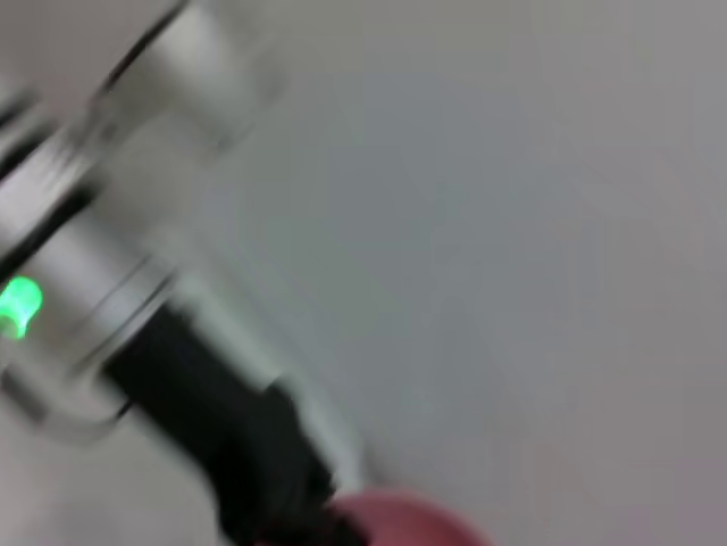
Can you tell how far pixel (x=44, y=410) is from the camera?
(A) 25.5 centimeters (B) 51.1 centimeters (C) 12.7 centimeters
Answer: B
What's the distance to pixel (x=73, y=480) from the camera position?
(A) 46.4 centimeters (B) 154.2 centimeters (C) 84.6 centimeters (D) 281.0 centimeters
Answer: A
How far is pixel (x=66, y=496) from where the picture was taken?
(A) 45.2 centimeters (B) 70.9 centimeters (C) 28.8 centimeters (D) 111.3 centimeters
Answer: A
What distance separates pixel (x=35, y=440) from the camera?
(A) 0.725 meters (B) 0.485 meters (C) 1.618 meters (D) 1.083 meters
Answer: B
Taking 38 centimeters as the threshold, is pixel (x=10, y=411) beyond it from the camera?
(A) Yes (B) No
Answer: A
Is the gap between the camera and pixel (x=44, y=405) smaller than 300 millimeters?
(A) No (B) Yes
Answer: A
